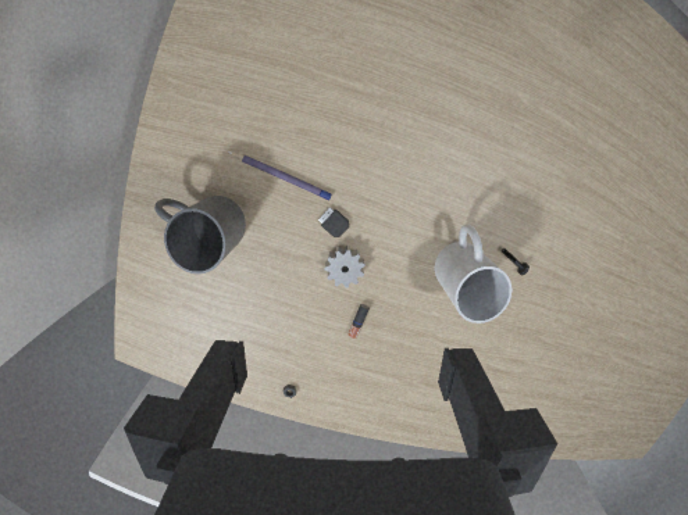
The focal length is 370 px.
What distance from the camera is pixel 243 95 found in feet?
1.38

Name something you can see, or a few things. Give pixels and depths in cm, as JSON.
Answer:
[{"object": "pen", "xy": [282, 175], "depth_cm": 44.4}, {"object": "battery", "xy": [359, 321], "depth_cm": 50.3}, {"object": "mug", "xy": [481, 286], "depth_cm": 47.2}, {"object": "gear", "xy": [345, 271], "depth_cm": 47.6}, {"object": "plug", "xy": [334, 222], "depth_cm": 46.4}, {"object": "nut", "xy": [289, 393], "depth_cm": 55.7}]

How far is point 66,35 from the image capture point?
1.190 ft

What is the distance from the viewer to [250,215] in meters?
0.47

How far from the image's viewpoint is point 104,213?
0.68m

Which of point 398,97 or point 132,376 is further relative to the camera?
point 132,376

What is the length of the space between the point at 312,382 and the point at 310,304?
0.14 metres

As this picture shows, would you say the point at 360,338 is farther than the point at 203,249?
Yes

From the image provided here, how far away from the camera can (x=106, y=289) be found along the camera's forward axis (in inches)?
56.81

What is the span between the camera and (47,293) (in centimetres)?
52.8

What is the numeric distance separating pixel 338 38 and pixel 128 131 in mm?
532

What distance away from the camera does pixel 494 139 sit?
1.436 ft

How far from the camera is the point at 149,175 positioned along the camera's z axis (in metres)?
0.45

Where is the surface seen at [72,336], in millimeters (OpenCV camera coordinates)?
(-1433, 418, 1532)

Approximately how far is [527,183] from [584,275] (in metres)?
0.19

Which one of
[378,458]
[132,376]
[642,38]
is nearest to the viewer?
[642,38]

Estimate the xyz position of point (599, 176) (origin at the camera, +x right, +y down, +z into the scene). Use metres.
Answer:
(0.387, -0.122, 0.450)

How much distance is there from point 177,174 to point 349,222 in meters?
0.24
